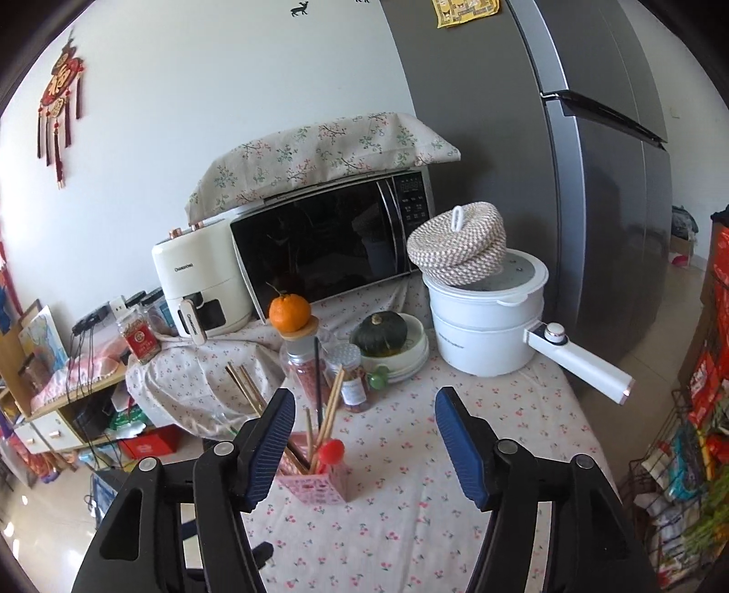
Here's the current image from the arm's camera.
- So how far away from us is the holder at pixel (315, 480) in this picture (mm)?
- 295 mm
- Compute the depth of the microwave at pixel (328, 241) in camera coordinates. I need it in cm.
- 59.2 cm
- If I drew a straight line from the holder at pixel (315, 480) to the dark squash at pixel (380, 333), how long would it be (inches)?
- 11.6 in
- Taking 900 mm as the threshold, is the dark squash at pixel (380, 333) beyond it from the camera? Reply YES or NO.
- NO
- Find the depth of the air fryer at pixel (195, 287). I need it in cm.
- 59.0 cm
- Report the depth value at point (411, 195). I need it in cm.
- 58.7 cm
